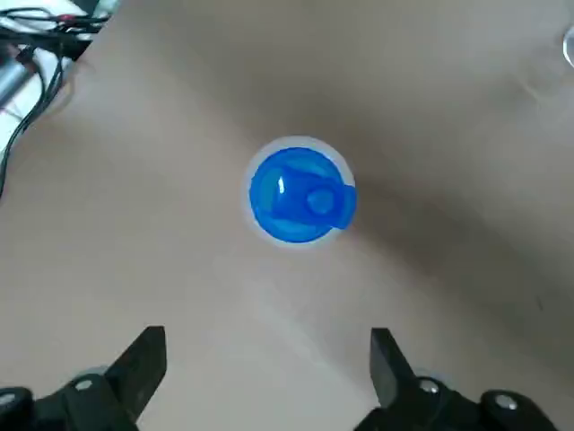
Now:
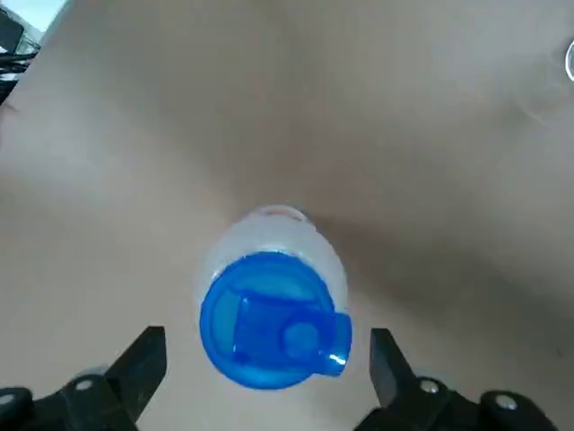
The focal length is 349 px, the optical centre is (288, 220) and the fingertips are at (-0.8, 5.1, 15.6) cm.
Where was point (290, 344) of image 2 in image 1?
[311, 209]
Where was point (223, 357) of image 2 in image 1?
[265, 217]
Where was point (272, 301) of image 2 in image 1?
[301, 174]
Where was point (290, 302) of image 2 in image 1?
[314, 175]
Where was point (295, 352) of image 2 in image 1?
[314, 215]
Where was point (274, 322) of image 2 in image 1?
[301, 193]
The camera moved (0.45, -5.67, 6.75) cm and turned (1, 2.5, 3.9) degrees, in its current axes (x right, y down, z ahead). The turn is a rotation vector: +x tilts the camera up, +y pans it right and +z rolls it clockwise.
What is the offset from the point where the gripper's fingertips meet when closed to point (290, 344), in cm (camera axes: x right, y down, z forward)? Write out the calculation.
In image 1: (311, 209)
Lens distortion: small
Corrected for the turn = (311, 209) rotated by (-1, -2.5, -3.9) degrees = (295, 214)
Parallax in y = 214 - 344 = -130 px
Pixels from centre = 214 - 220 = -6 px
Depth = (focal length * move down - pixels from centre * move ahead) / parallax = (349 * (-5.67) - (-6) * 6.75) / (-130) = (-1978.83 - (-40.5)) / (-130) = -1938.33 / (-130) = 14.9 cm
Right of the camera = (x - centre x) * depth / focal length = (290 - 288) * 14.9 / 349 = 0.1 cm
Down from the camera = (y - centre y) * depth / focal length = (344 - 220) * 14.9 / 349 = 5.3 cm
Offset = (right, down, depth) - fingertips = (0.1, 5.3, 14.9) - (-0.8, 5.1, 15.6) = (0.9, 0.2, -0.7) cm
Between the fingers? yes
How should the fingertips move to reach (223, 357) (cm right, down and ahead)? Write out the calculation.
In image 1: (265, 217)
Lens distortion: small
Corrected for the turn = (265, 217) rotated by (-1, -2.5, -3.9) degrees = (250, 225)
Parallax in y = 225 - 357 = -132 px
Pixels from centre = 225 - 220 = 5 px
Depth = (focal length * move down - pixels from centre * move ahead) / parallax = (349 * (-5.67) - 5 * 6.75) / (-132) = (-1978.83 - 33.75) / (-132) = -2012.58 / (-132) = 15.2 cm
Right of the camera = (x - centre x) * depth / focal length = (223 - 288) * 15.2 / 349 = -2.8 cm
Down from the camera = (y - centre y) * depth / focal length = (357 - 220) * 15.2 / 349 = 6.0 cm
Offset = (right, down, depth) - fingertips = (-2.8, 6.0, 15.2) - (-0.8, 5.1, 15.6) = (-2.0, 0.9, -0.4) cm
Between the fingers? maybe
